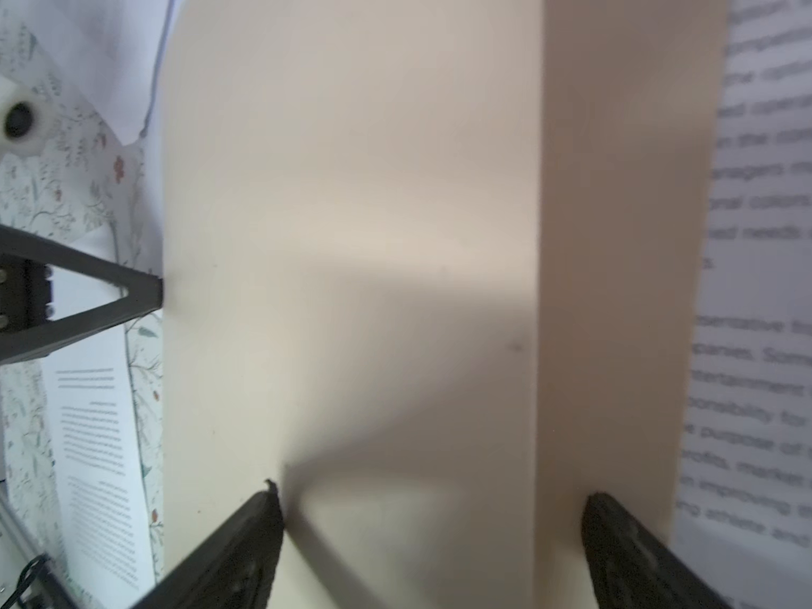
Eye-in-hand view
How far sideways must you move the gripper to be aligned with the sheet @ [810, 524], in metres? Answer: Right by 0.082 metres.
